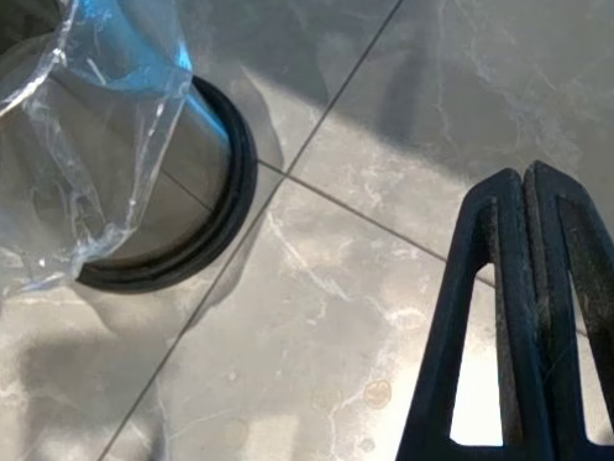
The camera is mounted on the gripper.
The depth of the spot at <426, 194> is seventy-two centimetres.
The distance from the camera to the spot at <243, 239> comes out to seventy-six centimetres.
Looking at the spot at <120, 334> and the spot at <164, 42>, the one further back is the spot at <120, 334>.
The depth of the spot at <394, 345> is sixty-nine centimetres.
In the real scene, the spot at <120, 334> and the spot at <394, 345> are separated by twenty-five centimetres, point to point.
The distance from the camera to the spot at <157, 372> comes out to seventy-four centimetres.
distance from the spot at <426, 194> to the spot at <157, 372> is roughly twenty-nine centimetres
